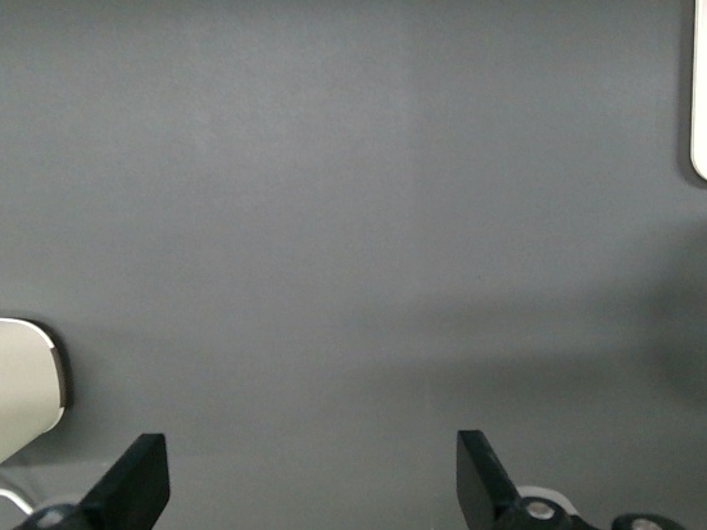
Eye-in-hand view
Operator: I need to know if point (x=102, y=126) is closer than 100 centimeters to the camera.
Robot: yes
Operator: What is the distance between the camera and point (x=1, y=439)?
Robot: approx. 45.6 centimeters
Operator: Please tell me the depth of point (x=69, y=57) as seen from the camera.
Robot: approx. 50.1 centimeters
